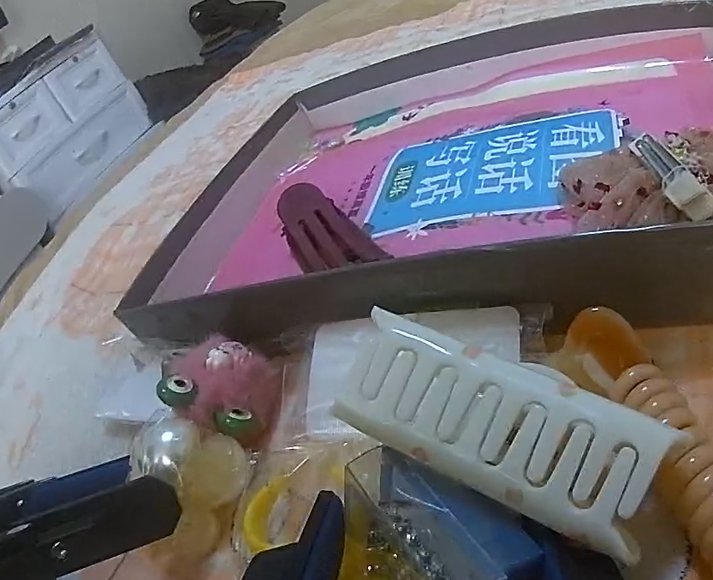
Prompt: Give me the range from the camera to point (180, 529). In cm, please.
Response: 14.8 centimetres.

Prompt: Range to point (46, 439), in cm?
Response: 25.7 centimetres.

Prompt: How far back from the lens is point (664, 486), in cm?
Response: 9.4 centimetres.

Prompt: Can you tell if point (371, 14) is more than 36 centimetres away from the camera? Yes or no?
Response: Yes.

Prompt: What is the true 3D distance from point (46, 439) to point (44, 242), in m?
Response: 1.266 metres.

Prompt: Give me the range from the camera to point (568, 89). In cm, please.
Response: 27.4 centimetres.

